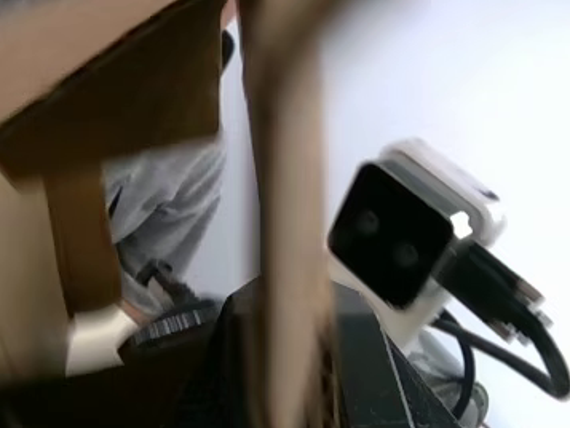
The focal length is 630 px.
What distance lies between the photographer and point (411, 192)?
21.3 cm

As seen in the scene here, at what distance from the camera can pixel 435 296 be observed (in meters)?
0.219

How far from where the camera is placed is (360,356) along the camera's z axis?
73 mm

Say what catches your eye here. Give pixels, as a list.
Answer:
- thin cardboard panel (285, 294)

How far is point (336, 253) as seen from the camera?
22.8 cm

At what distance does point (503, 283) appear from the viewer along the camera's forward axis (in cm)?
21.2
